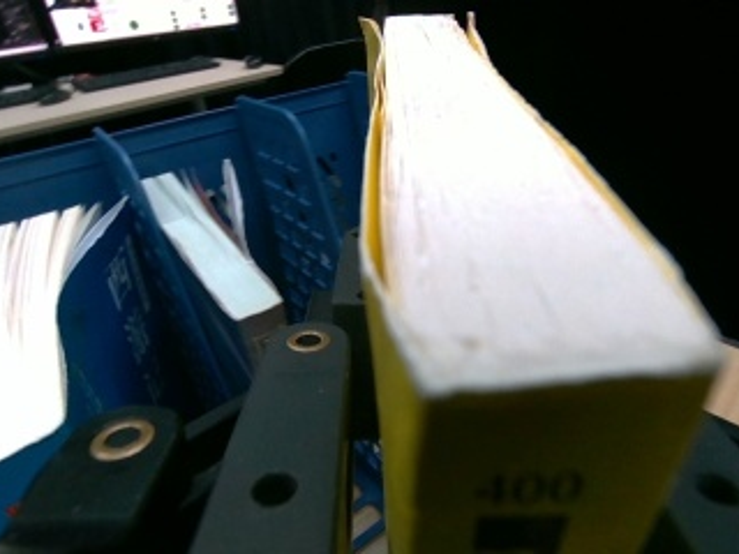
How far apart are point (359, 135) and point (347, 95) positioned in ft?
0.091

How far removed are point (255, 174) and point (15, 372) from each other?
0.204m

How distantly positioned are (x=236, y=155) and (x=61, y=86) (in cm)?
157.7

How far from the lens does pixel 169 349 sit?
300 millimetres

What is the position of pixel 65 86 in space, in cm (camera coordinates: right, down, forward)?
(-91.8, -57.8, 155.7)

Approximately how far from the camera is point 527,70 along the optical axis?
121.4 cm

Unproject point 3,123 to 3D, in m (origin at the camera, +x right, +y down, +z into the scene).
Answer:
(-0.900, -0.379, 1.273)

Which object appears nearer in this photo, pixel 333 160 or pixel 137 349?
pixel 137 349

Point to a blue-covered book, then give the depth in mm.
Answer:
[15, 335], 164 mm

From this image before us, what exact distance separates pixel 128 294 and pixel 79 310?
56 millimetres

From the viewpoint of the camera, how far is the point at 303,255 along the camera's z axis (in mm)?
311

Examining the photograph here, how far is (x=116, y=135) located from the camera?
285 millimetres

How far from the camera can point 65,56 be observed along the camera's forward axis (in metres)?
1.615

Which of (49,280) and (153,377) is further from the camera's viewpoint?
(153,377)

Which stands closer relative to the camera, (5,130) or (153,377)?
(153,377)

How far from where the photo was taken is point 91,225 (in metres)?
0.241

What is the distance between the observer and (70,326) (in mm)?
185

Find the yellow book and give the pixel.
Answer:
(506,289)

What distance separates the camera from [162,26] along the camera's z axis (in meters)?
1.751
